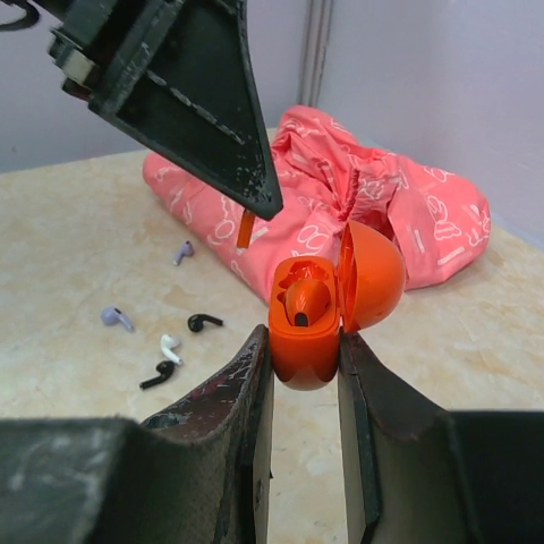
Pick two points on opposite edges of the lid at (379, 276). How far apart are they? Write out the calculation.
Physical size ≈ 1.9 cm
Edges: (339, 276), (405, 276)
Size in pixels = 405 - 339 = 66 px
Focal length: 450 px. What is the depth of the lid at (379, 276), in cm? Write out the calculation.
Depth = focal length · physical size / size in pixels = 450 · 1.9 / 66 = 13.0 cm
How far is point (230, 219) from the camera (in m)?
0.46
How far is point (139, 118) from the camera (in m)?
0.17
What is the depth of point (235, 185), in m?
0.20
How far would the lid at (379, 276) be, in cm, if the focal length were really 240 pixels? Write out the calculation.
Depth = focal length · physical size / size in pixels = 240 · 1.9 / 66 = 6.9 cm
